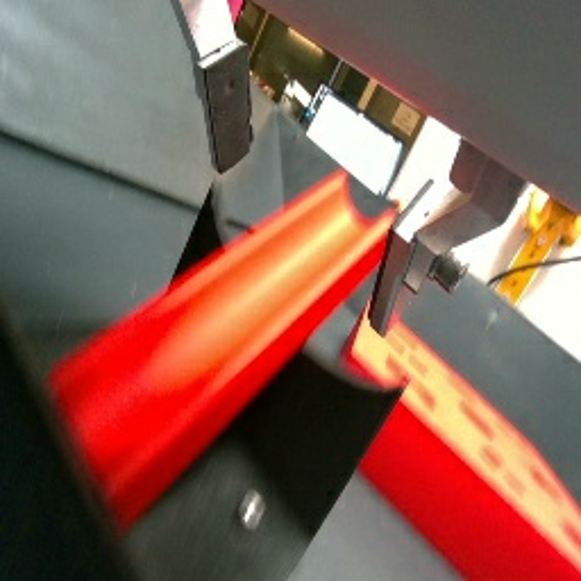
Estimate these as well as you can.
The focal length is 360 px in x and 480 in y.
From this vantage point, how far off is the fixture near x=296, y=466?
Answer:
It's 16cm away.
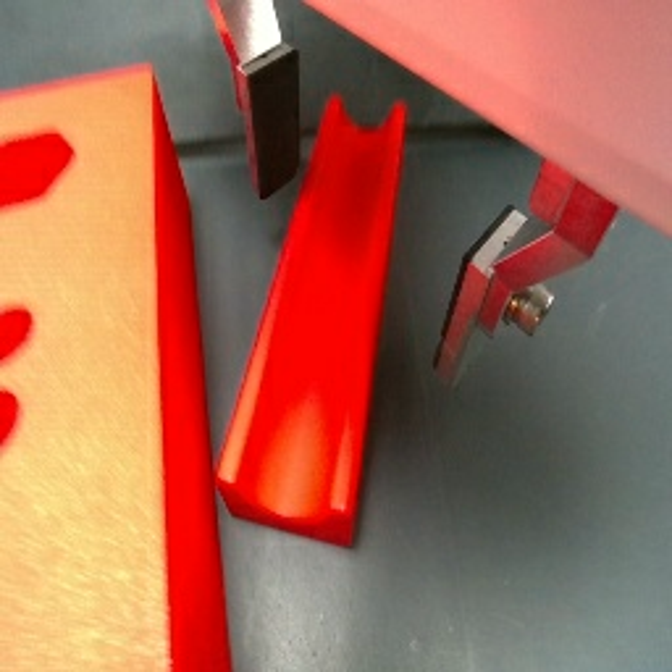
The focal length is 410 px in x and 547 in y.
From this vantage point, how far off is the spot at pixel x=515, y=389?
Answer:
It's 15cm away.
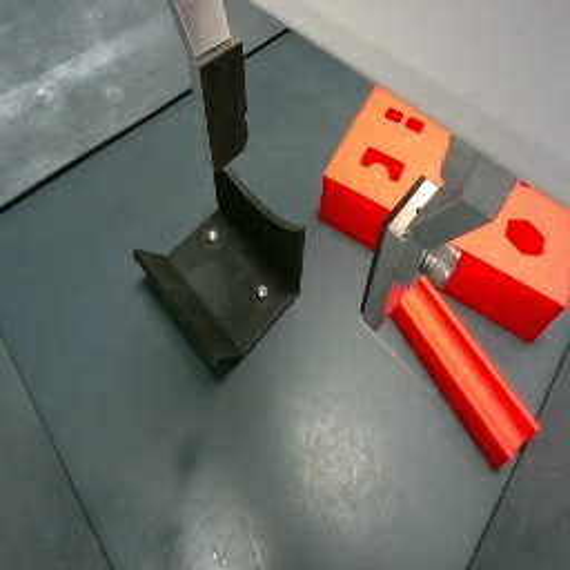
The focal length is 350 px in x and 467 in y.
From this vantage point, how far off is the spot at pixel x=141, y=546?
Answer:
It's 25cm away.
